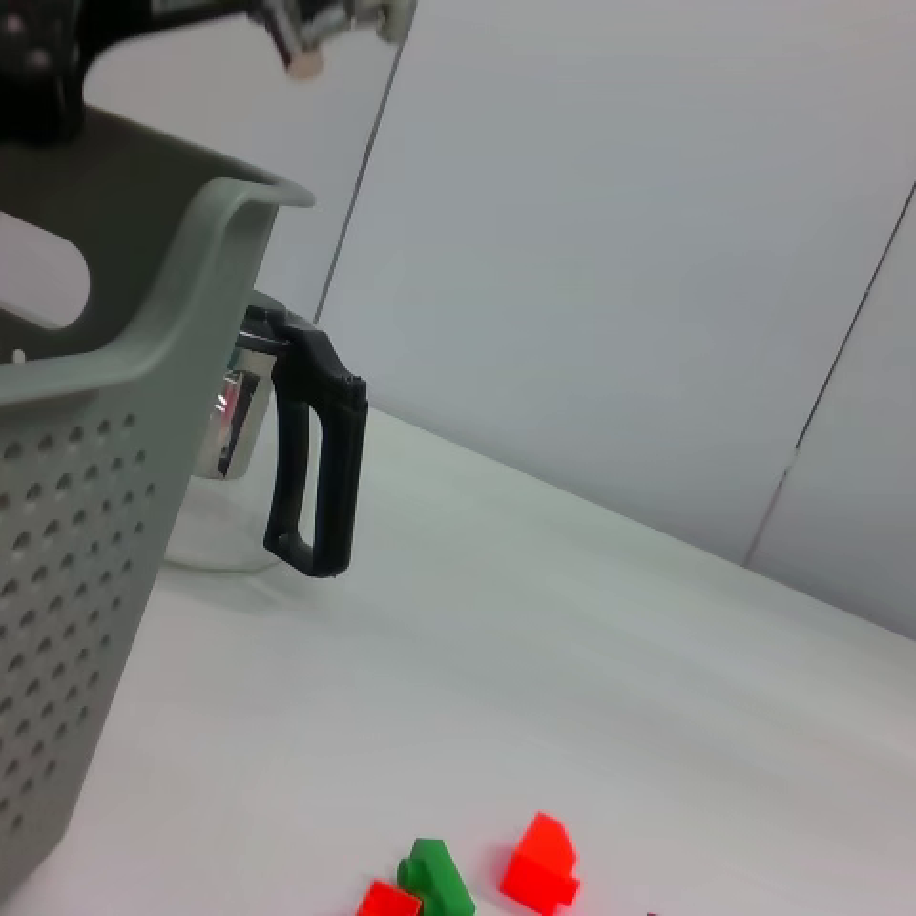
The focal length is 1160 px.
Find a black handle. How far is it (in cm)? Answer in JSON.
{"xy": [313, 380], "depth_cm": 49.7}
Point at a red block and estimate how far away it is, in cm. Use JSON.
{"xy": [539, 878], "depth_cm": 37.6}
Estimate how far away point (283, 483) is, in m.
0.517
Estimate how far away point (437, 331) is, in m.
0.909
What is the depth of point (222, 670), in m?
0.453
